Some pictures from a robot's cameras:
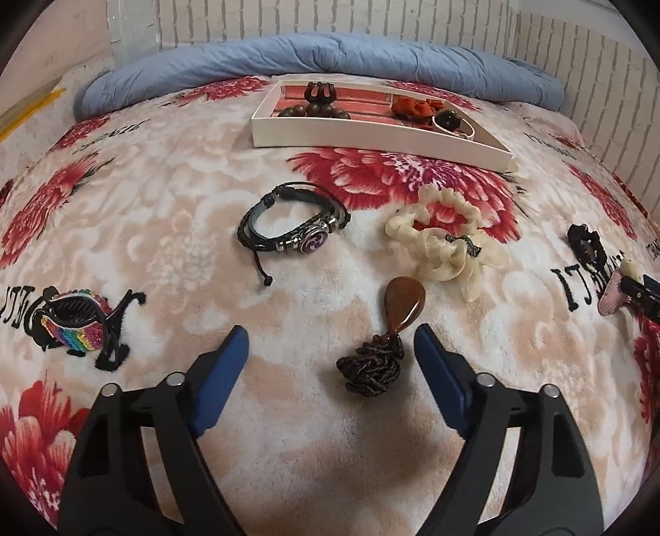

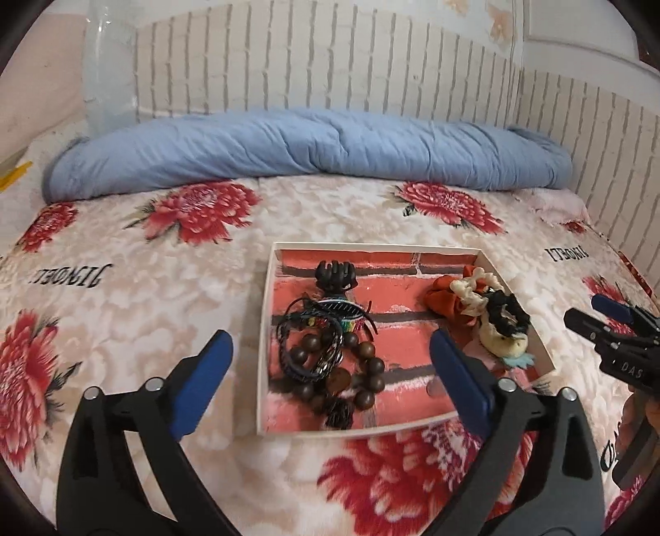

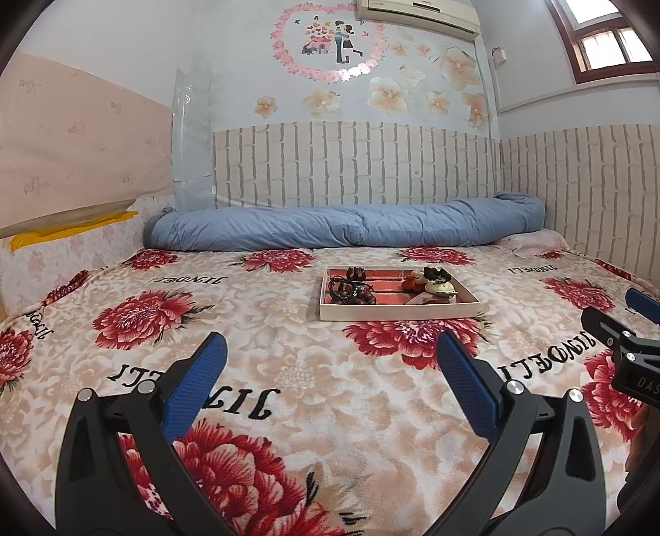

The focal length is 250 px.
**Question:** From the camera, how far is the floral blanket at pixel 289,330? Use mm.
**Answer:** approximately 437 millimeters

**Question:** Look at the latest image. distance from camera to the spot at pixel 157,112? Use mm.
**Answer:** approximately 951 millimeters

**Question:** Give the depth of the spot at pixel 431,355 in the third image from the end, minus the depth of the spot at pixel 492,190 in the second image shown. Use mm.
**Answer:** -619 millimeters

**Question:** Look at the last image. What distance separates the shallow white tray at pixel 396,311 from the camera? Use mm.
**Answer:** approximately 464 millimeters

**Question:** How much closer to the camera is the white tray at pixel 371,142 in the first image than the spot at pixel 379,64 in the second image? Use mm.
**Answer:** 537 millimeters

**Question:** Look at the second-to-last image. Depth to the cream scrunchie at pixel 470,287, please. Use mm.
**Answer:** approximately 262 millimeters

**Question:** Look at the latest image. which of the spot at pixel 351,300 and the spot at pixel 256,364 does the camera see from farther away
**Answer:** the spot at pixel 351,300

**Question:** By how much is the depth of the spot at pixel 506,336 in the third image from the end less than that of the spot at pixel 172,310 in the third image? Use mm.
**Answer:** 351 millimeters

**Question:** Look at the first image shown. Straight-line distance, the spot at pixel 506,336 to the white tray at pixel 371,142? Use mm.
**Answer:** approximately 227 millimeters

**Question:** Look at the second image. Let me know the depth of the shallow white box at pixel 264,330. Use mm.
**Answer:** approximately 233 millimeters

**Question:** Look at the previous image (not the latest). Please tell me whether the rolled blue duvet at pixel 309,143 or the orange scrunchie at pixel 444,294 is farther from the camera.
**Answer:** the rolled blue duvet

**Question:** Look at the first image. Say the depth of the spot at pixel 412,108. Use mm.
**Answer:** approximately 322 millimeters

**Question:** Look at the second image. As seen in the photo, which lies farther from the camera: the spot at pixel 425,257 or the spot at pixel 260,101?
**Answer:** the spot at pixel 260,101

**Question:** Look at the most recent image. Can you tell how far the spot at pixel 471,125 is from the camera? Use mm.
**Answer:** approximately 1290 millimeters

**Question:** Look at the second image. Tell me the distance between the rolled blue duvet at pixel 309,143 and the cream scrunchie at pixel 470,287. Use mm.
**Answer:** approximately 493 millimeters

